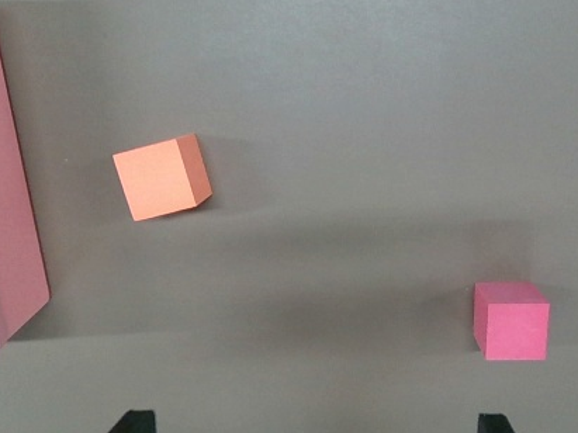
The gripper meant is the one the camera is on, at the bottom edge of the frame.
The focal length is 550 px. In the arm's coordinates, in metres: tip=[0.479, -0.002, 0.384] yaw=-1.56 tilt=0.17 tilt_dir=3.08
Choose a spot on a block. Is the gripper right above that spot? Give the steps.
Block: at (162, 175)
Going straight down, the gripper lands at: (347, 182)
Error right in the picture ~ -0.161 m
Error up in the picture ~ 0.021 m
Picture right, in the arm's axes = (cos(yaw), sin(yaw)) = (cos(-1.56), sin(-1.56)) = (0.011, -1.000)
Picture up, in the arm's axes = (-sin(yaw), cos(yaw)) = (1.000, 0.011)
Move = error right * picture right + error up * picture up = -0.161 * (0.011, -1.000) + 0.021 * (1.000, 0.011) = (0.019, 0.161) m
Target = tip + move = (0.479, -0.002) + (0.019, 0.161) = (0.498, 0.159) m
Distance to move = sqrt(0.019**2 + 0.161**2) = 0.162 m
Lined up (within 0.02 m)? 0.162 >= 0.02, so no
